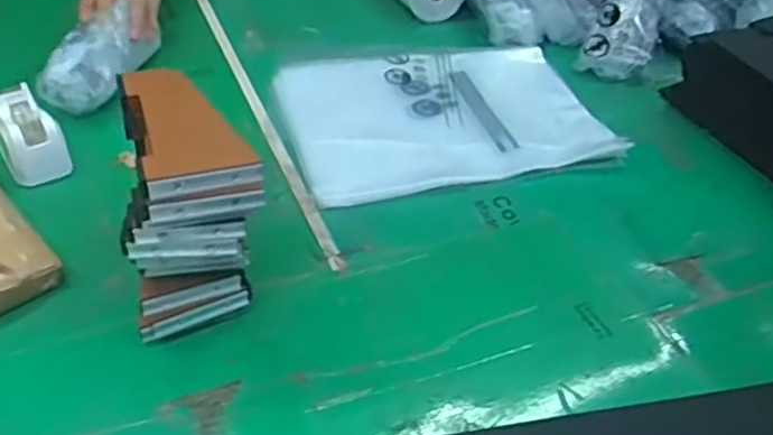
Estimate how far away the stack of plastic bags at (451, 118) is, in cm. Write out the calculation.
Opposite edges: (273, 77), (629, 147)
Actual size ~ 42.4 cm
Size in the image = sqrt((629 - 273)**2 + (147 - 77)**2) = 363 px
Focal length ~ 760 px
Depth = focal length * actual size / size in the image = 760 * 42.4 / 363 = 88.8 cm
